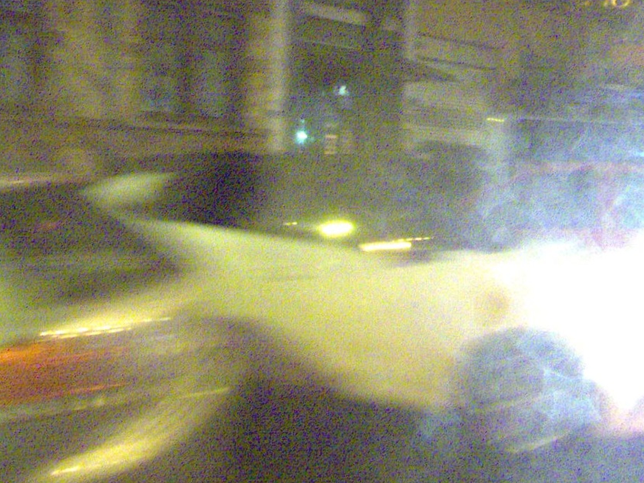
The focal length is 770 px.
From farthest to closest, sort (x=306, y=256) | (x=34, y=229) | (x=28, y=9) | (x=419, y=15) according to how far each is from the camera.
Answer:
1. (x=419, y=15)
2. (x=28, y=9)
3. (x=306, y=256)
4. (x=34, y=229)

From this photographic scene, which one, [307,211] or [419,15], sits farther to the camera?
[419,15]

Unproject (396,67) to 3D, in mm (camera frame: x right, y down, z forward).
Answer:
(1425, -3159, 14363)

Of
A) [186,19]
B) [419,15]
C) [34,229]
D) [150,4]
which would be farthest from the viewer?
[419,15]

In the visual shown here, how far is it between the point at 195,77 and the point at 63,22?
8.51 feet

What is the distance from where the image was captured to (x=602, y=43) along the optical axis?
22.4m

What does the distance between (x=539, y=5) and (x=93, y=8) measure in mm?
12853

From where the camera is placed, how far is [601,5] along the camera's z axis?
24892 mm

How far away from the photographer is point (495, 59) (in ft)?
62.6

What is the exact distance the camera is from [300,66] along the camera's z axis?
1473 centimetres

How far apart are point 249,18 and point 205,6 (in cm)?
92

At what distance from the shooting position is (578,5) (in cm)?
2136

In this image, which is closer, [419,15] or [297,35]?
[297,35]

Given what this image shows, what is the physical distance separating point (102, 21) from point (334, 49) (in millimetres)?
5543

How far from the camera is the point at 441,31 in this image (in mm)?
17455

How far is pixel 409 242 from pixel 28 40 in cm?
900

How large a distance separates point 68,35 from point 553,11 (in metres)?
14.0

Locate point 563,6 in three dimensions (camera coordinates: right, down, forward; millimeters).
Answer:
(6673, -6251, 21114)

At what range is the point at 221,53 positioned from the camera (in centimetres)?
1494

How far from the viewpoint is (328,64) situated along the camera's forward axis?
14408 mm

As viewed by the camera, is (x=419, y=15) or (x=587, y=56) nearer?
(x=419, y=15)

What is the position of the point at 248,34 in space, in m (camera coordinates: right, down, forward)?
(-1.34, -3.65, 13.78)

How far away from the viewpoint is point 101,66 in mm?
11721
